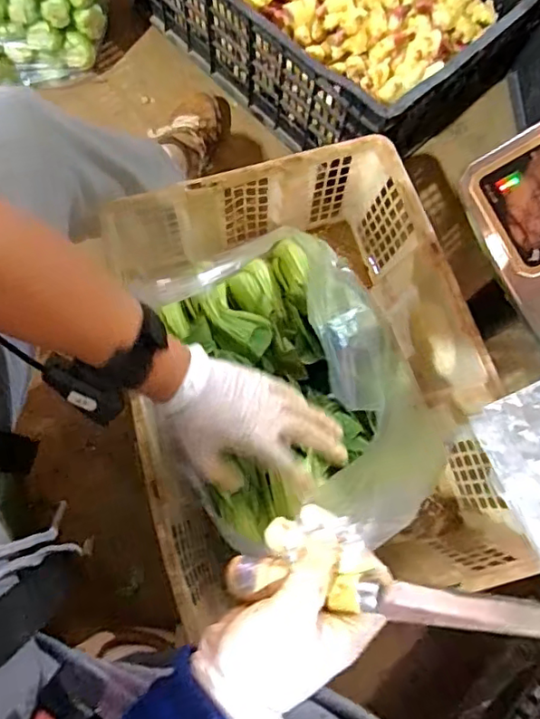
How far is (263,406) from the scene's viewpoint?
0.483m

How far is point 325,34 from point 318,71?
0.189 m

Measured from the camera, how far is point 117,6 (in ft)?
2.935

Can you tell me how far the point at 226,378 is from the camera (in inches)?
19.01

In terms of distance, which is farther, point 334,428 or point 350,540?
point 334,428

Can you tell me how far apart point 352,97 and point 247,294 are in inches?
11.70

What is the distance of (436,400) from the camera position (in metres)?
0.681

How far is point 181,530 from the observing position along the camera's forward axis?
57.9 cm

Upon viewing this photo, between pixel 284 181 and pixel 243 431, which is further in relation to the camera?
pixel 284 181

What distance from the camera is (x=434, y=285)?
0.608 m

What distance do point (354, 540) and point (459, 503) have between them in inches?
15.52

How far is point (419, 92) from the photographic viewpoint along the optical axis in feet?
2.241

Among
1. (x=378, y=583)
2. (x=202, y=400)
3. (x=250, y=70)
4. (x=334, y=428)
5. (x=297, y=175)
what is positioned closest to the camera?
(x=378, y=583)

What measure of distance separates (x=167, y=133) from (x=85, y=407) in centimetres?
52.3

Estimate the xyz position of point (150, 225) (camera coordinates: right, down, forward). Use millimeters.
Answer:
(-145, -162, 650)

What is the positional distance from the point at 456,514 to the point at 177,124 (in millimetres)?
669

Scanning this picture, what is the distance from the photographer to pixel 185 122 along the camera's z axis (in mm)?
820

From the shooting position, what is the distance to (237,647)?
1.018 ft

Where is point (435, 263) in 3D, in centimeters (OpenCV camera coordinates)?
(17.5, -10.5, 60.5)

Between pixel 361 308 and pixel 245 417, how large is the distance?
0.182 meters

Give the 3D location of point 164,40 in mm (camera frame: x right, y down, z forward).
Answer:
(-188, -570, 924)

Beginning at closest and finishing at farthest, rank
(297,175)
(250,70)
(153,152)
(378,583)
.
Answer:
(378,583) < (297,175) < (153,152) < (250,70)

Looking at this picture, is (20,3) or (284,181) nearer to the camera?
(284,181)
